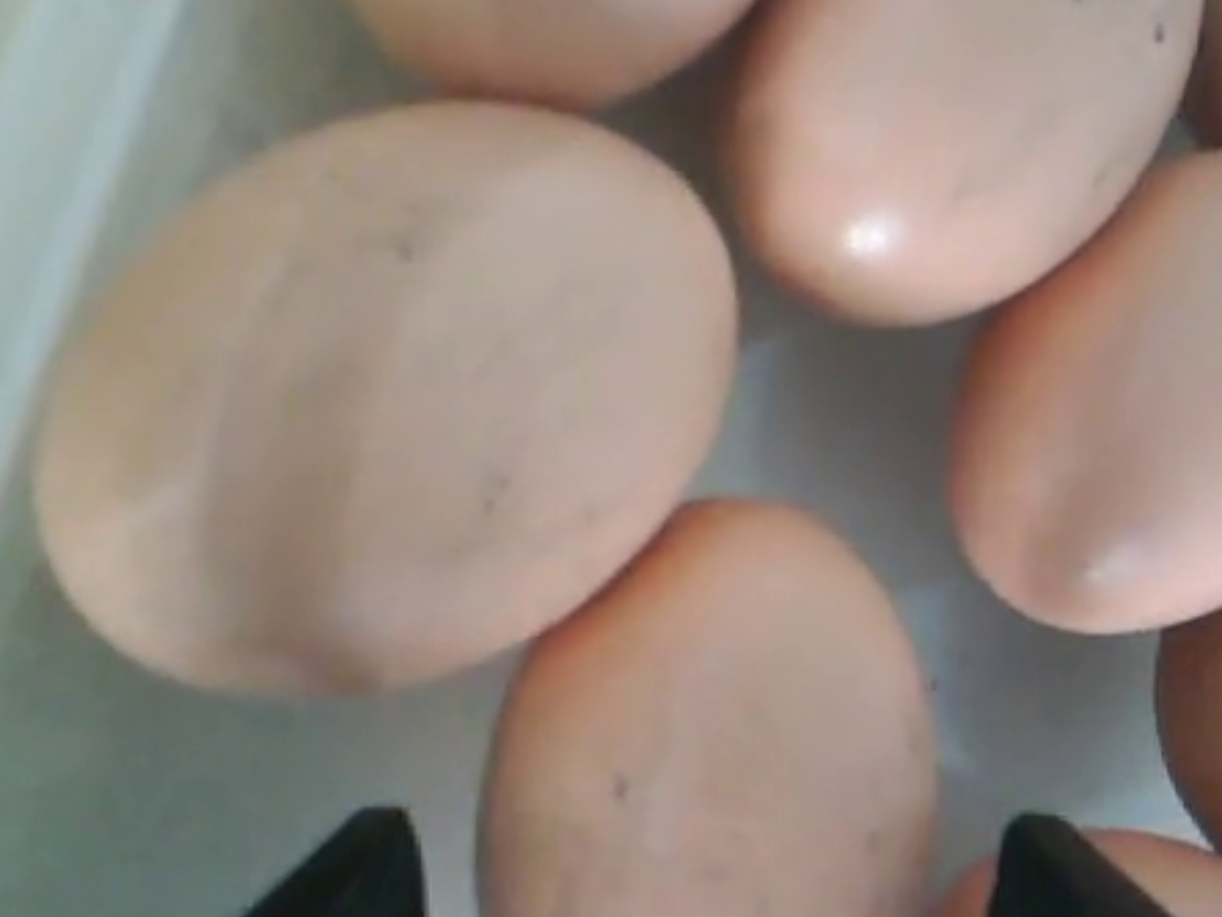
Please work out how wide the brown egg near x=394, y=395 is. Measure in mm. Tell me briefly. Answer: Maybe 55 mm.
